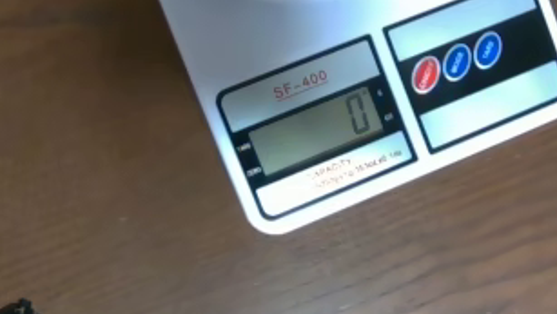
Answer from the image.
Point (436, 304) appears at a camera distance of 25 centimeters.
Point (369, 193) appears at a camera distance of 24 centimeters.
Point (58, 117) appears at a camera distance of 25 centimeters.
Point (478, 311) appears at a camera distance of 25 centimeters.
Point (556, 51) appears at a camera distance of 24 centimeters.
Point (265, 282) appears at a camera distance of 25 centimeters.
